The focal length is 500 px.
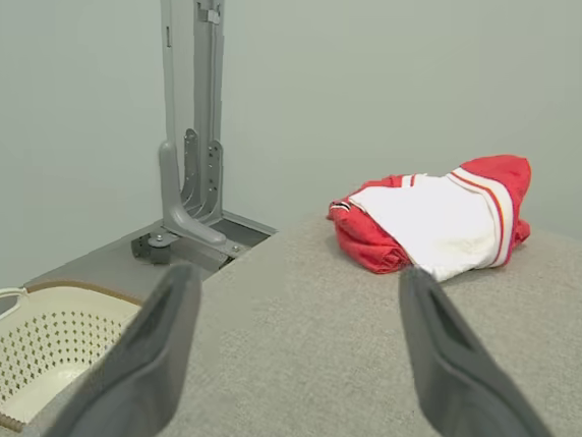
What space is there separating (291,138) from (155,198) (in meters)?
0.30

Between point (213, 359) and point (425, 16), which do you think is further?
point (425, 16)

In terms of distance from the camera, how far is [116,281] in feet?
3.10

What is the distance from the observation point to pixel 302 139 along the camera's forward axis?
986mm

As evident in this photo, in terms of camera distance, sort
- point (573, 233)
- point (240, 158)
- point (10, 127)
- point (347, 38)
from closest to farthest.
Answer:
point (10, 127)
point (573, 233)
point (347, 38)
point (240, 158)

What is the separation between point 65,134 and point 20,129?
7.8cm

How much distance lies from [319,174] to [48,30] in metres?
0.52

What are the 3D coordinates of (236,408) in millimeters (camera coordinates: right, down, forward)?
(-30, 106, 270)

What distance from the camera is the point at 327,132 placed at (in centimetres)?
95.3

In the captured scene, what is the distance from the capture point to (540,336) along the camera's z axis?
1.091ft

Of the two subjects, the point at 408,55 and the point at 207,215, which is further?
the point at 207,215

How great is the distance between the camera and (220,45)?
3.317 feet

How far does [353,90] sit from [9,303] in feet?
2.14

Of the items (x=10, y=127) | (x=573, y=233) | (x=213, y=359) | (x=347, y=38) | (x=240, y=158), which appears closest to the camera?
(x=213, y=359)

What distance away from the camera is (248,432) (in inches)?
10.11

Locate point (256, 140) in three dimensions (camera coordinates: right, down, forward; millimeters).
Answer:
(-71, -162, 1045)

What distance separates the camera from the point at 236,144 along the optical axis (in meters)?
1.07

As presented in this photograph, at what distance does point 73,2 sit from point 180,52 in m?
0.24

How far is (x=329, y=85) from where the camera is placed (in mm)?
922

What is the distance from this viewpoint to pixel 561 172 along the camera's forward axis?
0.77 metres

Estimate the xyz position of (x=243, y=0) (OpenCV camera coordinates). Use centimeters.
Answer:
(-8.8, -40.5, 95.4)

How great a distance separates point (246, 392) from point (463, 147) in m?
0.67

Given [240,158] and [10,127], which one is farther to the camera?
[240,158]
